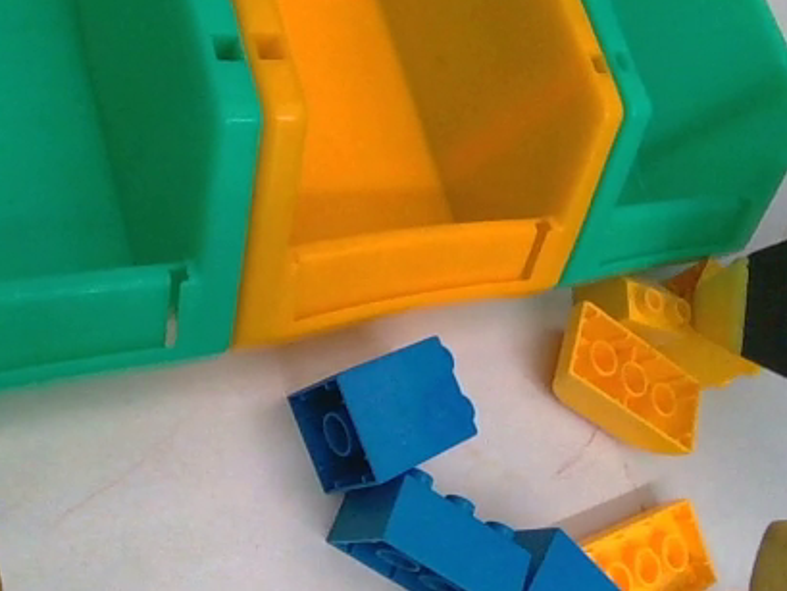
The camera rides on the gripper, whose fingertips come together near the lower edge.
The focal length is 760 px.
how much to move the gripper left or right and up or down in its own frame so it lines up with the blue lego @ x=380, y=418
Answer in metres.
Move 0.003 metres right and 0.052 metres down.
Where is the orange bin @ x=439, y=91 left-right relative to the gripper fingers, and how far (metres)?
Close to 0.026 metres right.
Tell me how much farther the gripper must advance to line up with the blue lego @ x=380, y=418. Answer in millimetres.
The blue lego @ x=380, y=418 is 102 millimetres ahead.
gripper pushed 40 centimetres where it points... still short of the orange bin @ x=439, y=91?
No
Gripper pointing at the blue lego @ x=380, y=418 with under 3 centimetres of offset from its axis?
No
